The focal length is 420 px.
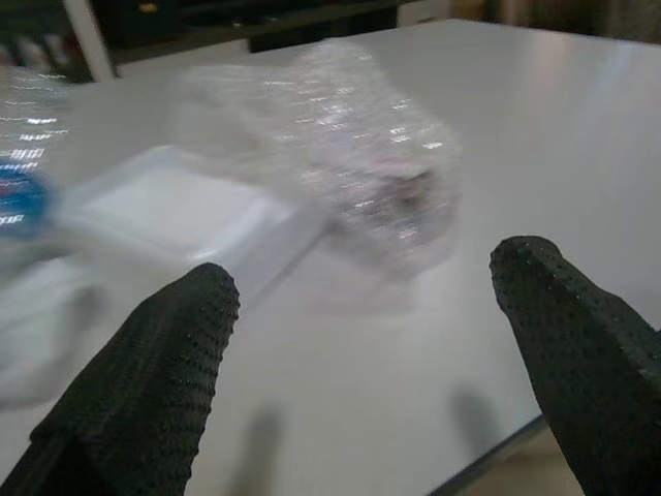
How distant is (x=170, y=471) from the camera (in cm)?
6.5

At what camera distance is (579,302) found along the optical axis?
0.07m

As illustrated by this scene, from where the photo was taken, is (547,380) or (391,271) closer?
(547,380)

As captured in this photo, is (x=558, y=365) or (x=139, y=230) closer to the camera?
(x=558, y=365)

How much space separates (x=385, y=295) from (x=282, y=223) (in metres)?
0.07

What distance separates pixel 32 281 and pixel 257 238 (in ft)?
0.39

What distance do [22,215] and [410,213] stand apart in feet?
0.69

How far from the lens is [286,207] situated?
0.25 metres

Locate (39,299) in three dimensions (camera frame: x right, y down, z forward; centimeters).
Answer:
(-14.7, 2.5, 21.2)

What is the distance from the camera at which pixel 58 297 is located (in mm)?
213

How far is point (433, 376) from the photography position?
185 millimetres

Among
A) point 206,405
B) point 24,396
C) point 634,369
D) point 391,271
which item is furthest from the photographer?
point 391,271

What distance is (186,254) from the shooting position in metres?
0.21

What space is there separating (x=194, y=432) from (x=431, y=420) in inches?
4.75

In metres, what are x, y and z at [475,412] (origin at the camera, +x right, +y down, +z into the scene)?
(0.058, 0.067, 0.172)

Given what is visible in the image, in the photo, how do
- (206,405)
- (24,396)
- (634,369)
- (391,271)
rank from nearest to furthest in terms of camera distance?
1. (634,369)
2. (206,405)
3. (24,396)
4. (391,271)

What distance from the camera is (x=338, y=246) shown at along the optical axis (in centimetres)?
25.6

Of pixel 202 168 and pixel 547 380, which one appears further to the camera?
pixel 202 168

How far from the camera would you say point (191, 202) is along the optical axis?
0.25 metres

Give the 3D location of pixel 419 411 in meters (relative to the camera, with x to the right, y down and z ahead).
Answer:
(0.035, 0.067, 0.173)

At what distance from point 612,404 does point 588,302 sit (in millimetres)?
16

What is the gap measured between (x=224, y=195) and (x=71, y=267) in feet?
0.30

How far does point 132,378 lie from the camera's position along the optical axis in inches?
2.40
